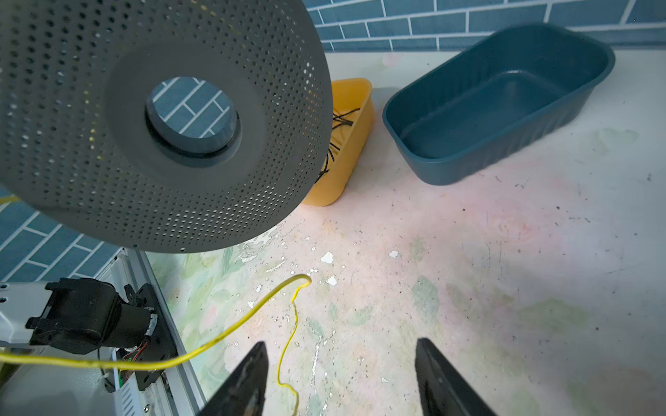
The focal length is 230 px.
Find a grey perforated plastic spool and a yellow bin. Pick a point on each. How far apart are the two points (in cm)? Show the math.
Grey perforated plastic spool: at (86, 55), depth ≈ 11.6 cm
Yellow bin: at (352, 91), depth ≈ 46.1 cm
Offset across the image ≈ 21.8 cm
Depth offset = 46.1 − 11.6 = 34.5 cm
Total distance = √(offset across the image² + depth offset²) = √(21.8² + 34.5²) = 40.8 cm
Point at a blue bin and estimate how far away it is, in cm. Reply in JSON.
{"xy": [514, 87], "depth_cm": 36.3}
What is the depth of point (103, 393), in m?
0.407
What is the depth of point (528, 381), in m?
0.211
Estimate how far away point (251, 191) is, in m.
0.192
